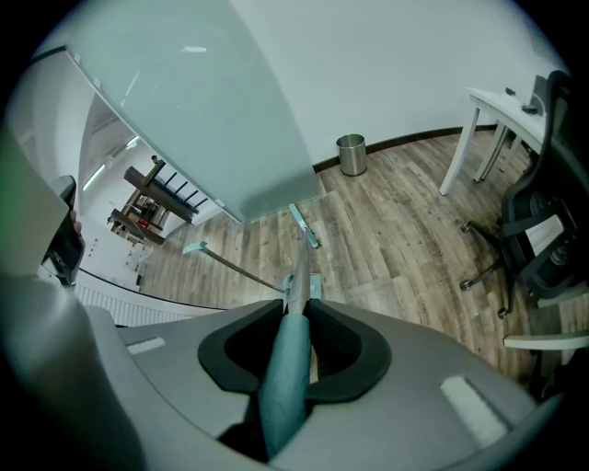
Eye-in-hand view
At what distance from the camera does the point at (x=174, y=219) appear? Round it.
91 inches

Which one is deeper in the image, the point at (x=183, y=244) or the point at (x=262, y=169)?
the point at (x=183, y=244)

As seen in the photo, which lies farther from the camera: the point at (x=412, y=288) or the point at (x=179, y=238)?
the point at (x=179, y=238)

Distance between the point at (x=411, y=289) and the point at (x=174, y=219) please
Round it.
144 inches

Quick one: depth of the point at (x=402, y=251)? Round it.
29 inches

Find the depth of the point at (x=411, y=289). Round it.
24 inches

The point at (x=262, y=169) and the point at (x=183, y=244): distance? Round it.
74 inches

